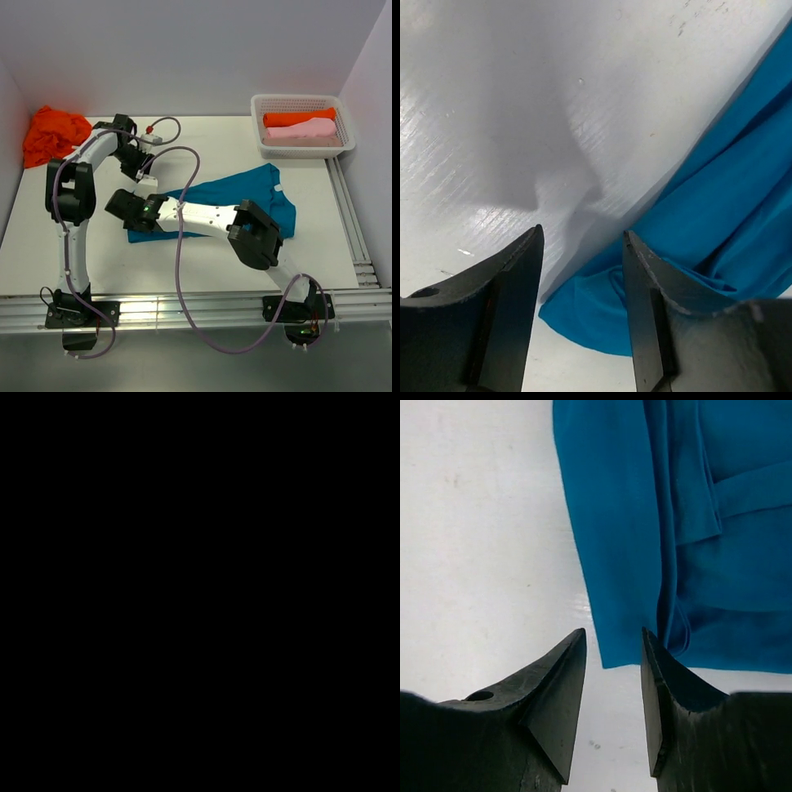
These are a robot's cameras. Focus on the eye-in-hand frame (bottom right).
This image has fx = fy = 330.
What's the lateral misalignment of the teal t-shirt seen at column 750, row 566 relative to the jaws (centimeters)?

7.1 cm right.

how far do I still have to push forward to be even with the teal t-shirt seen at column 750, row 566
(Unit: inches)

~1.6 in.

